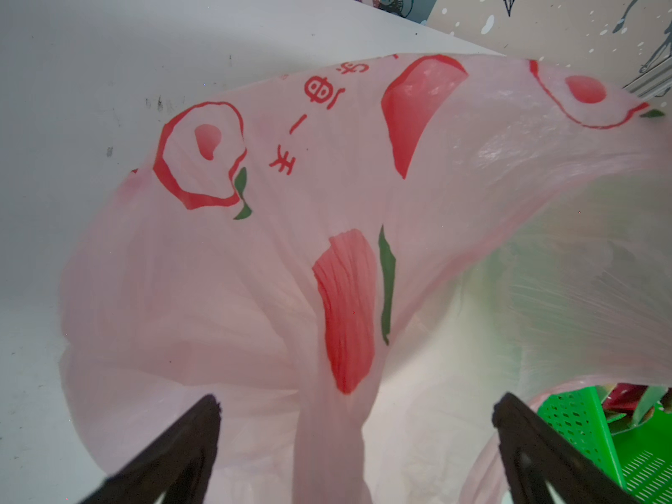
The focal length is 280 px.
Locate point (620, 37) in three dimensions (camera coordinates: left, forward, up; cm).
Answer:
(-55.3, 49.7, 38.8)

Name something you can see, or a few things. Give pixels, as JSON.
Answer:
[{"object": "plastic bag", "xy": [261, 283]}]

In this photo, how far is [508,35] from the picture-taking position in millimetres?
482

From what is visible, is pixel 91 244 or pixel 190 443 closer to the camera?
pixel 190 443

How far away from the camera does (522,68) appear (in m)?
0.118

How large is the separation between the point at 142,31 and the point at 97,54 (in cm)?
4.8

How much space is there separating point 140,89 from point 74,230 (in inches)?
5.33

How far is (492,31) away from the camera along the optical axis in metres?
0.474

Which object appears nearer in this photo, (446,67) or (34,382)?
(446,67)

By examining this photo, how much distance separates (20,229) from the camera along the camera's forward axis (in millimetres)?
226

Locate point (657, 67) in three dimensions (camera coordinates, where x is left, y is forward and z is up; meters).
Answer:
(-0.701, 0.554, 0.375)

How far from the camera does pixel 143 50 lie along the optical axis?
28.8 centimetres

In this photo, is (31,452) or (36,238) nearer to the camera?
(31,452)

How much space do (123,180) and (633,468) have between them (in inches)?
23.88

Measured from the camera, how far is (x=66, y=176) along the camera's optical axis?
24.3cm

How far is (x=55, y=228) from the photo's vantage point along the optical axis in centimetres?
23.2

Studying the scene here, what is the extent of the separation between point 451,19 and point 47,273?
23.59 inches

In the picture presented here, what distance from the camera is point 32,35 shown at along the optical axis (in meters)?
0.261
